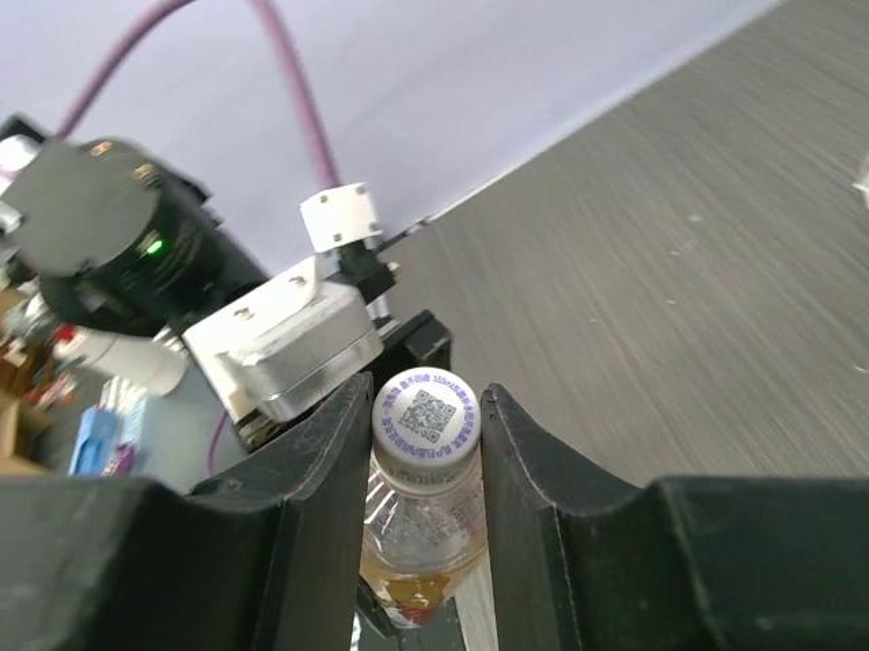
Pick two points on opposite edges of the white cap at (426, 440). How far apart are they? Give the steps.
Physical size ≈ 3.2 cm
Endpoints: (426, 368), (426, 492)
Size in pixels = 492 - 368 = 124 px
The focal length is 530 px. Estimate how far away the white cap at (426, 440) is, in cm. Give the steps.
Depth = focal length * physical size / size in pixels = 530 * 3.2 / 124 = 13.7 cm
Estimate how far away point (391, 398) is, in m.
0.138
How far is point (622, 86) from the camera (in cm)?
71.0
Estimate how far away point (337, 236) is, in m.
0.173
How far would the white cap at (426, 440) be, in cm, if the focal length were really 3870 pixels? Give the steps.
Depth = focal length * physical size / size in pixels = 3870 * 3.2 / 124 = 99.9 cm
